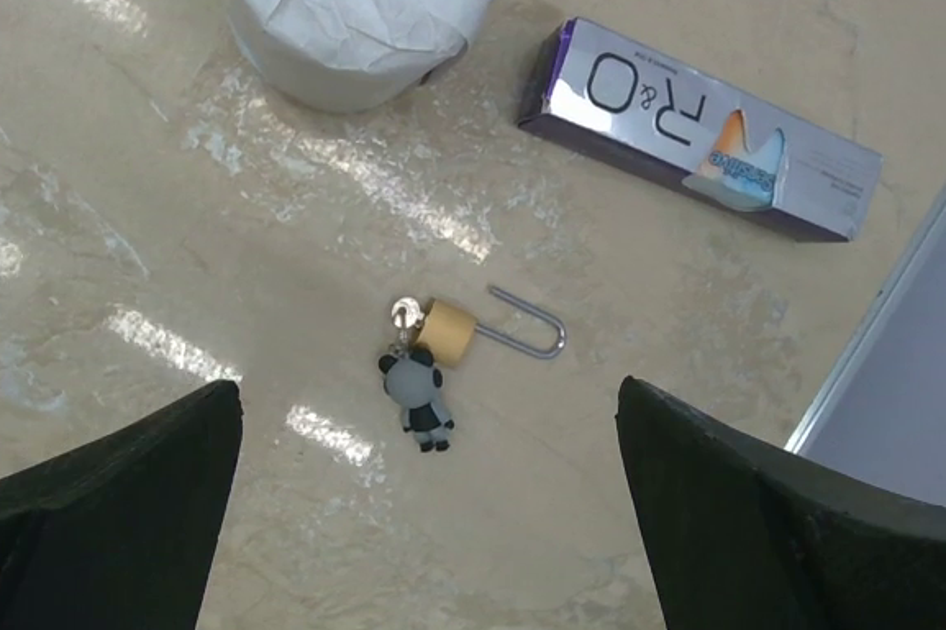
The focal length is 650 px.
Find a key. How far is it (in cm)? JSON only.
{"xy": [405, 310], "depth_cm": 33.5}
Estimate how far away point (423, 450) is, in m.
0.340
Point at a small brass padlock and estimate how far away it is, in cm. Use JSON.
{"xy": [454, 333], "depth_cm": 32.8}
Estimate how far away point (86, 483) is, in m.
0.085
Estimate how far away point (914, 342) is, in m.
0.414
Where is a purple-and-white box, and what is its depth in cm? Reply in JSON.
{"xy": [704, 128], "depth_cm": 31.0}
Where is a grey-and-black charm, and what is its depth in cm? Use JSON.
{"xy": [422, 397], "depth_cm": 32.4}
